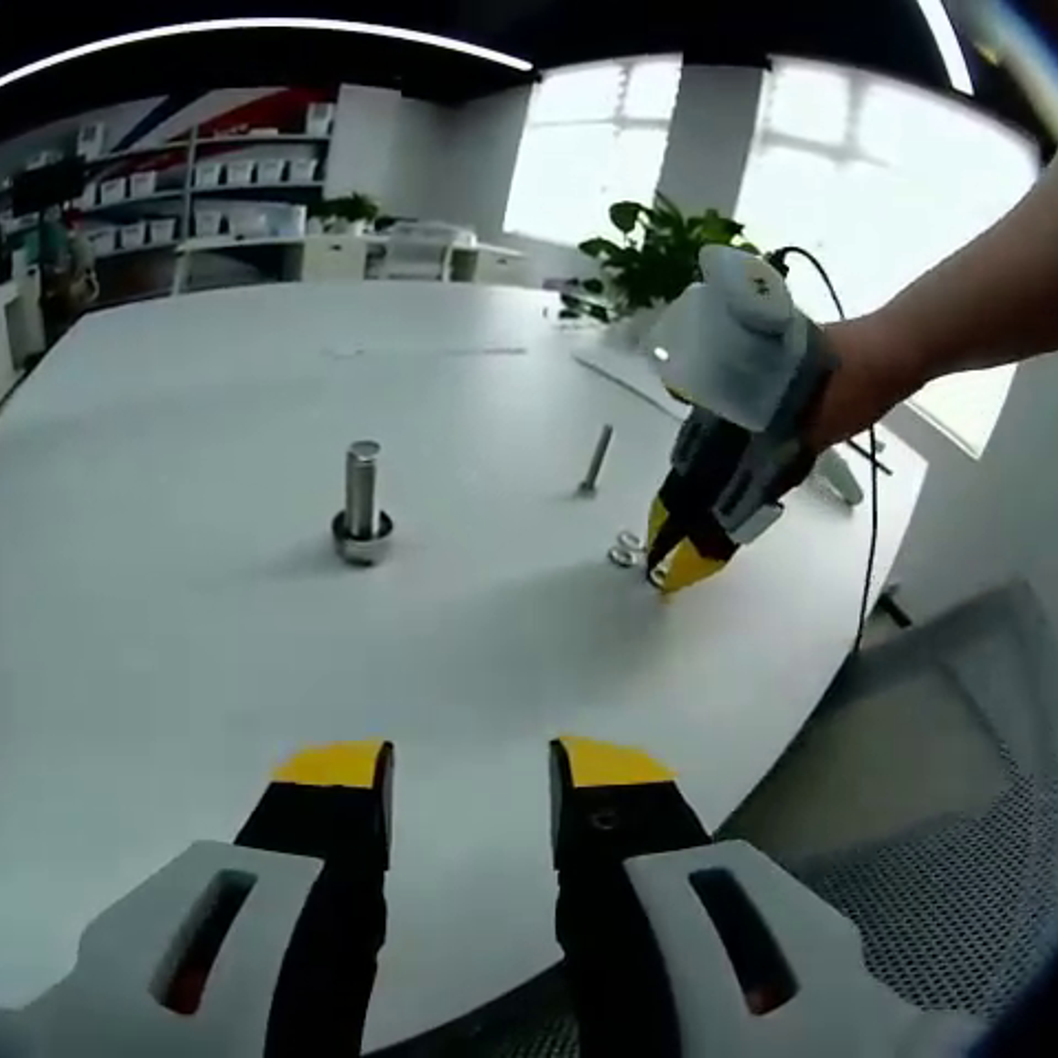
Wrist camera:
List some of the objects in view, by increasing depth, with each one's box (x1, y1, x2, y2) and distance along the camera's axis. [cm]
green potted plant: [560, 194, 760, 342]; 79.6 cm
white cabinet: [289, 236, 368, 282]; 242.5 cm
green potted plant: [311, 192, 381, 234]; 261.2 cm
white storage bin: [148, 218, 176, 245]; 318.0 cm
white storage bin: [225, 161, 256, 185]; 323.0 cm
white storage bin: [194, 209, 223, 238]; 338.6 cm
white storage bin: [289, 159, 317, 183]; 350.3 cm

